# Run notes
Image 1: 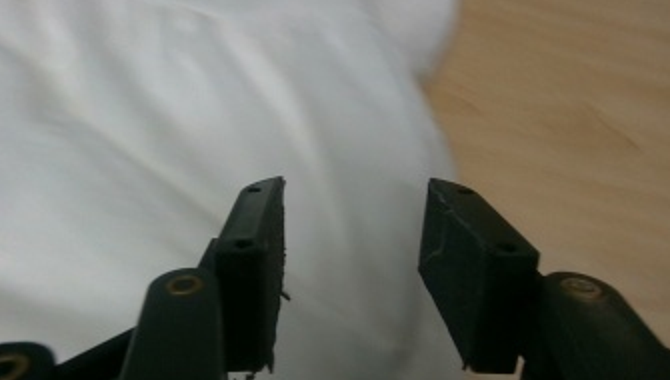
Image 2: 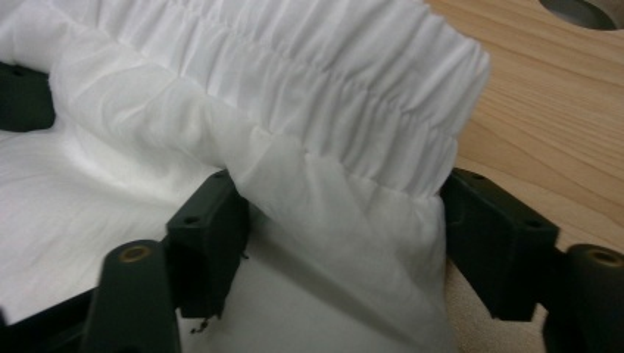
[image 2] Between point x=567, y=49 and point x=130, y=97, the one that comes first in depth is point x=130, y=97.
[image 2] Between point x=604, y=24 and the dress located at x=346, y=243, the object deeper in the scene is point x=604, y=24.
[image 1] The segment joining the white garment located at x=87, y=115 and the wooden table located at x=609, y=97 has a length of 22.9 cm.
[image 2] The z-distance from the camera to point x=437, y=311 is 7.8 cm.
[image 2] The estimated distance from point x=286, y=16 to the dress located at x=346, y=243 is 5.4 cm.
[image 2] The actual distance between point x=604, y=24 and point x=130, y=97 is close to 19.7 cm.
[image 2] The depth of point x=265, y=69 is 7.7 cm.
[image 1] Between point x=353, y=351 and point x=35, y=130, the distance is 15.3 cm.
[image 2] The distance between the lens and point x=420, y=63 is 7.3 cm.
